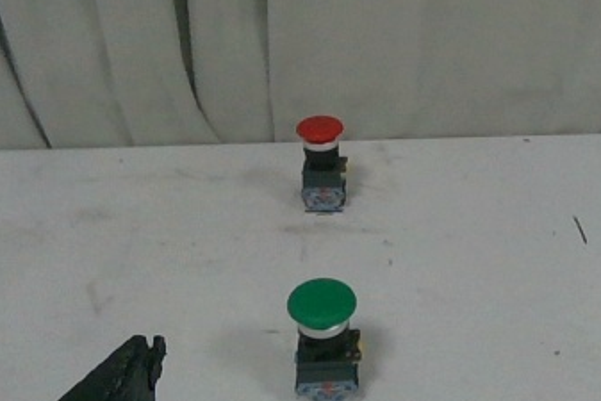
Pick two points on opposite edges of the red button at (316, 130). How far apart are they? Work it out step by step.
Physical span ≈ 3.8 cm
Opposite edges: (296, 130), (343, 130)
Span in the image = 343 − 296 = 47 px
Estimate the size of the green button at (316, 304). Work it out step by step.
Physical span ≈ 3.7 cm
Opposite edges: (288, 304), (355, 304)
Span in the image = 355 − 288 = 67 px
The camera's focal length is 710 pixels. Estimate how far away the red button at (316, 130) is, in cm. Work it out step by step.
Depth = focal length × physical span ÷ span in the image = 710 × 3.8 ÷ 47 = 57.4 cm
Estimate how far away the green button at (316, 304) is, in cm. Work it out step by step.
Depth = focal length × physical span ÷ span in the image = 710 × 3.7 ÷ 67 = 39.2 cm
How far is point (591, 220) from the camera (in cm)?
58.6
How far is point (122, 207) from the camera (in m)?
0.623
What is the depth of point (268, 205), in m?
0.618
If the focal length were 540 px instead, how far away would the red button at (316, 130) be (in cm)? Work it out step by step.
Depth = focal length × physical span ÷ span in the image = 540 × 3.8 ÷ 47 = 43.7 cm
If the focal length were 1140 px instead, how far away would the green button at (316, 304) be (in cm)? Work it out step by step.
Depth = focal length × physical span ÷ span in the image = 1140 × 3.7 ÷ 67 = 63.0 cm
